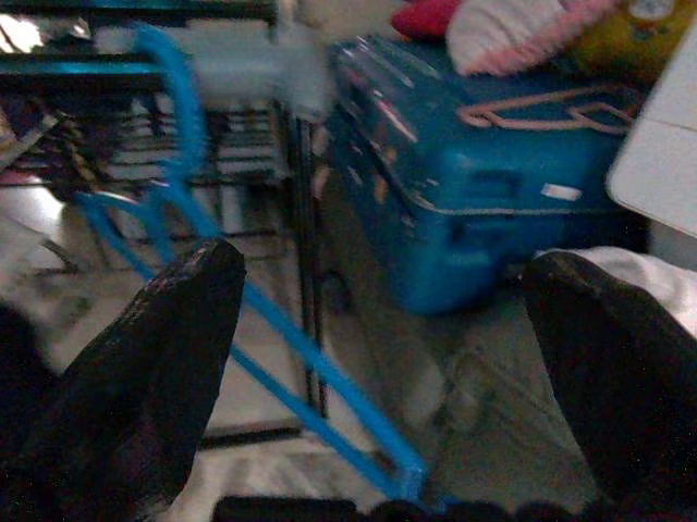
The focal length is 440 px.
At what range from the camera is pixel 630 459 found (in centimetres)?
6.9

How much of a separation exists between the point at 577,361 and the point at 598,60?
70.4cm

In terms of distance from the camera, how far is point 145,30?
0.194 metres

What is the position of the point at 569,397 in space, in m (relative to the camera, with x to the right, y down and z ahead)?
(0.043, 0.028, 0.086)

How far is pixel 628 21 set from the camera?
57.8 centimetres

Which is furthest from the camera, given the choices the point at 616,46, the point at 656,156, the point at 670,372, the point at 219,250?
the point at 616,46

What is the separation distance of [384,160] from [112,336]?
1.805ft

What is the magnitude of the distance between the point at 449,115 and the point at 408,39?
1.319ft

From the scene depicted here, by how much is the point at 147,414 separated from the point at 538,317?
78 millimetres

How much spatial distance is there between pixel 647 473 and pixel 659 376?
1.4 cm

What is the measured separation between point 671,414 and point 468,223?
47.0 cm

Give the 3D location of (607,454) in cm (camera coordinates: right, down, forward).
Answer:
(4.3, 3.4, 7.4)

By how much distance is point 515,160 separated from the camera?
1.592 feet

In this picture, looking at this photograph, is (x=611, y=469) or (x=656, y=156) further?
(x=656, y=156)

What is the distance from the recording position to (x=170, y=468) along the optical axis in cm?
6.7

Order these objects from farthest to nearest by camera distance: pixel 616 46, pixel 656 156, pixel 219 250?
pixel 616 46, pixel 656 156, pixel 219 250

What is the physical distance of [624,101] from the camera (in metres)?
0.585

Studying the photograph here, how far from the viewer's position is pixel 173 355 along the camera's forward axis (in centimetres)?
6.7

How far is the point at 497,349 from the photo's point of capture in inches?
18.71

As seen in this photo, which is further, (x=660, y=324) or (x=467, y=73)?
(x=467, y=73)

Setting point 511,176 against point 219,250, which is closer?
point 219,250

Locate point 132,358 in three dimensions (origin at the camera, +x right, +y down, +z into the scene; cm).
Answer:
(-3.1, 1.4, 6.2)

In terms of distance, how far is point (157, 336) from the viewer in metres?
0.065
